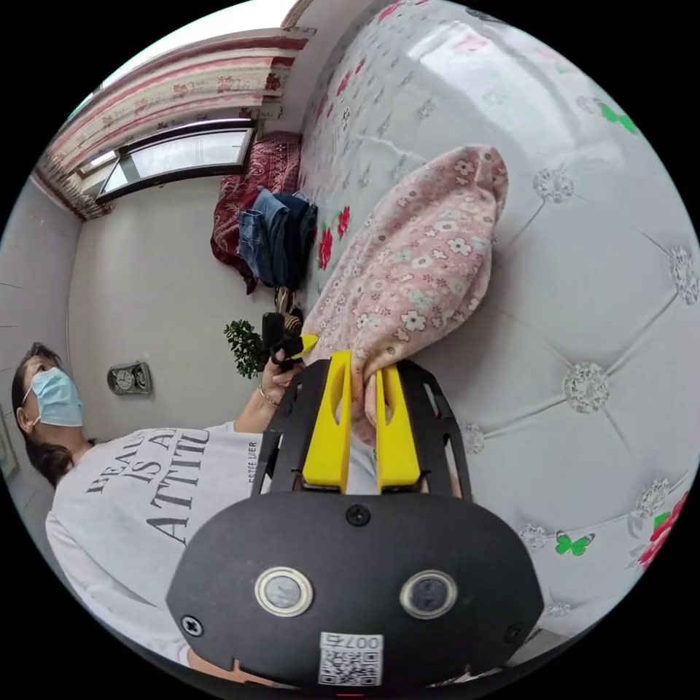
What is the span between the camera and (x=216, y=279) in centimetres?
138.3

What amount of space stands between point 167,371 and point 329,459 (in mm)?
1947

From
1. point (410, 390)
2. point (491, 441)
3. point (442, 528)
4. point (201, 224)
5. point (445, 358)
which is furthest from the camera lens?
point (201, 224)

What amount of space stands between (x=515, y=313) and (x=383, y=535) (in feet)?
0.503

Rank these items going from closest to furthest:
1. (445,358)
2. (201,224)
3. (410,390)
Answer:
(410,390)
(445,358)
(201,224)

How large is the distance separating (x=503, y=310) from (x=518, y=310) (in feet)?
0.042

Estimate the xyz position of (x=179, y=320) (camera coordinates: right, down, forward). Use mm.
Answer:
(-1359, -291, 1310)

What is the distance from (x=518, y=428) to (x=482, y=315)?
91mm

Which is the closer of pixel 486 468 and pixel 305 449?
pixel 305 449

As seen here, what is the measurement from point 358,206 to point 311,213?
38.4 centimetres

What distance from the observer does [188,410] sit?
1408mm

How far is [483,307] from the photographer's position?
140mm

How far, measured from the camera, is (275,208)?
53.2cm

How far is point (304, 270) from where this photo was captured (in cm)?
79.4

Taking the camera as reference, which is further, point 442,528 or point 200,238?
point 200,238

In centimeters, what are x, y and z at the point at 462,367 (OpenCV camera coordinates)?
(10.1, 0.9, 16.4)

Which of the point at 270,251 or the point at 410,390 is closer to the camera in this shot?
the point at 410,390

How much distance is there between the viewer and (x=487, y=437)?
0.458ft

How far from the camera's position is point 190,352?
54.21 inches

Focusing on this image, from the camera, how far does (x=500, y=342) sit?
0.129 metres

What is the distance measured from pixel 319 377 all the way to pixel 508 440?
0.149m

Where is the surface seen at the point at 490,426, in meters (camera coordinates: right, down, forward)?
(0.115, 0.057, 0.138)

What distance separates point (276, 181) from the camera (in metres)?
1.005
